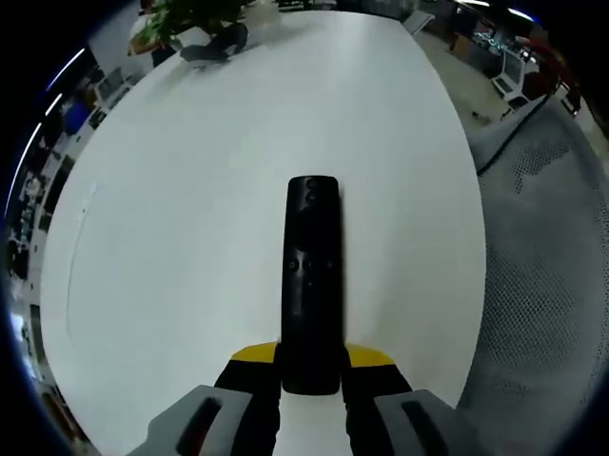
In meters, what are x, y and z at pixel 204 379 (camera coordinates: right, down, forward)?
(-0.089, 0.109, 0.116)

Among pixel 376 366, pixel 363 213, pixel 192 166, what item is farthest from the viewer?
pixel 192 166

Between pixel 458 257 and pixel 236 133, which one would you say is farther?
pixel 236 133

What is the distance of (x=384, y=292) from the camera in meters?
0.13

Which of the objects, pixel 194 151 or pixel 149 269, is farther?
pixel 194 151

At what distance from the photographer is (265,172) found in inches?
6.45

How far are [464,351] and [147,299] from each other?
283 millimetres

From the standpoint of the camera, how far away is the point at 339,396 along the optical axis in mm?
111

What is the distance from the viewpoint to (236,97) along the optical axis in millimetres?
207

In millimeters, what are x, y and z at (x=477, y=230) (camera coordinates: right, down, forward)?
(149, -13, 140)

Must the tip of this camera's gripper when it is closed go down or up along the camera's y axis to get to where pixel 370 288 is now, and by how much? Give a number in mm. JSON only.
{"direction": "up", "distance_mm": 20}

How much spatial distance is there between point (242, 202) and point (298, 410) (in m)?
0.17

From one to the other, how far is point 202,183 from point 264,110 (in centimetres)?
11.3

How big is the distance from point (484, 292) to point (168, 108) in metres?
0.51

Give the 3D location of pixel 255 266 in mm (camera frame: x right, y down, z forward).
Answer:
(-43, 16, 141)

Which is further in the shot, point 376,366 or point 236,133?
point 236,133

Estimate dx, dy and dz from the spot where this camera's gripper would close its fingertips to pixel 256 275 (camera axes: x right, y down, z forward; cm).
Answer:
(-3.9, -2.8, 1.5)

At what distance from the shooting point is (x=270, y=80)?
217 mm

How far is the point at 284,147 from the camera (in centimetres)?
17.1

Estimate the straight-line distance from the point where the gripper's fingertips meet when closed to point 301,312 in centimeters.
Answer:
1.9

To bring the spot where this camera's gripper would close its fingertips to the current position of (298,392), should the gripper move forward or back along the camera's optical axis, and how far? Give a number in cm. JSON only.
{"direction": "back", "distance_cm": 2.9}

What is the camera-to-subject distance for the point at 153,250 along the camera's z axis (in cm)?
14.9

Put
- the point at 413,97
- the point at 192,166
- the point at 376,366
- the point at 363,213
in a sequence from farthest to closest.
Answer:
the point at 413,97
the point at 192,166
the point at 363,213
the point at 376,366

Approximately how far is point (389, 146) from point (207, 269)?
0.20 meters

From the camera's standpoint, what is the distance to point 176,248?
14.8 centimetres

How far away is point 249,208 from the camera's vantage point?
15.4 cm

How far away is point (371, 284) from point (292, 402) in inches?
4.12
